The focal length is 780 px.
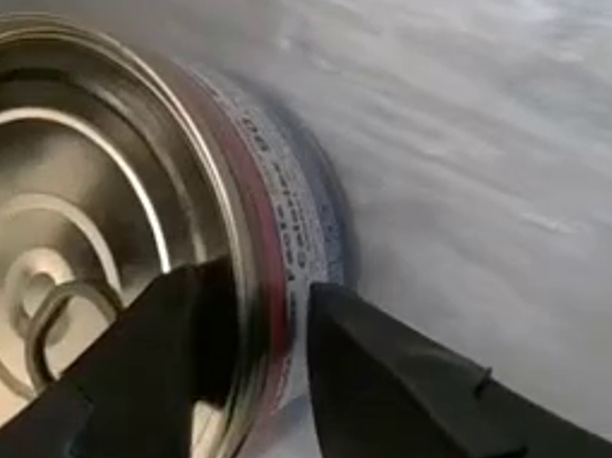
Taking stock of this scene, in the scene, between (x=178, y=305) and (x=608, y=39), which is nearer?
(x=178, y=305)

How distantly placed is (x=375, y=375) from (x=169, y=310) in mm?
24

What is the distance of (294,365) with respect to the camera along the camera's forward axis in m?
0.117

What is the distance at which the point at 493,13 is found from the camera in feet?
0.399

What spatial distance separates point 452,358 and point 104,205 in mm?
51

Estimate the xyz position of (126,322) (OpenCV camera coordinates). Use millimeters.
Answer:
(-21, 11, 88)

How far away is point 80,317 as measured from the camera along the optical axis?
0.109m

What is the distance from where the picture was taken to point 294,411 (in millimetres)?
141

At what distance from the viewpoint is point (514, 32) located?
12.1 cm

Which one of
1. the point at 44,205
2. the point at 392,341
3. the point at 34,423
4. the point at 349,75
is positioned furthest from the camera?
the point at 349,75

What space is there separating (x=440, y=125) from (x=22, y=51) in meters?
0.066

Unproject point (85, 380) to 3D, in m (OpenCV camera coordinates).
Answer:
(-0.021, 0.015, 0.073)

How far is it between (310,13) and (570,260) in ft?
0.187

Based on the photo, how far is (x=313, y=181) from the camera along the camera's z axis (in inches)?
5.05

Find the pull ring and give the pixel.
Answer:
(42, 332)

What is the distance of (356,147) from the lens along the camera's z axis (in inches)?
5.21

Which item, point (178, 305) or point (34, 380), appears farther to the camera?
point (34, 380)

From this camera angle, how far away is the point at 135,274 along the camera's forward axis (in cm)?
10.5

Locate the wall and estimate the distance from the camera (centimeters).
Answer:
(267, 262), 10.5 centimeters
